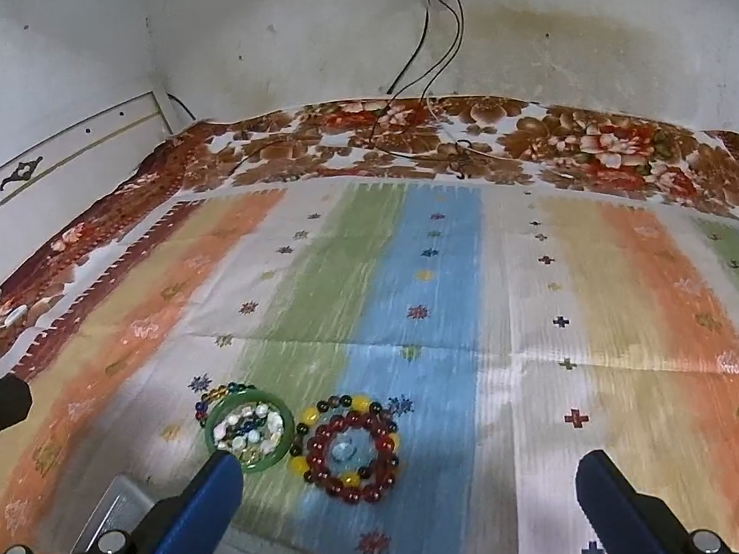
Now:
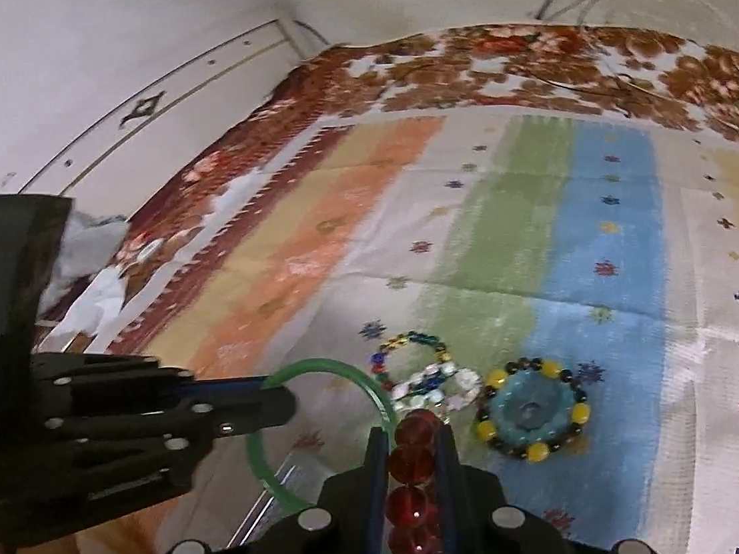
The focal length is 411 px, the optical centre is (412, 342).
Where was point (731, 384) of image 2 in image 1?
[553, 399]
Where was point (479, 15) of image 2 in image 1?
[337, 90]
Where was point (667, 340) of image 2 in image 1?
[479, 368]
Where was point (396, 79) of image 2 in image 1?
[250, 155]
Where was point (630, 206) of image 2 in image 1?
[449, 255]
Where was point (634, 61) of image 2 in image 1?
[475, 127]
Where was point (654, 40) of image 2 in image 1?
[497, 105]
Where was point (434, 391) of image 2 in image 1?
[251, 432]
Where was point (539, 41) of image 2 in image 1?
[388, 115]
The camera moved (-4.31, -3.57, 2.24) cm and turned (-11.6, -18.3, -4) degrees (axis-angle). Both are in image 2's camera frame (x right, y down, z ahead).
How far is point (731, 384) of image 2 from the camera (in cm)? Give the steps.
In image 1: (553, 399)
Lens distortion: too large to triangulate
Depth by eye: about 24.9 cm
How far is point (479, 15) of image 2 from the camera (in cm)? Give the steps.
In image 1: (337, 90)
Lens distortion: too large to triangulate
Depth by eye: about 82.5 cm
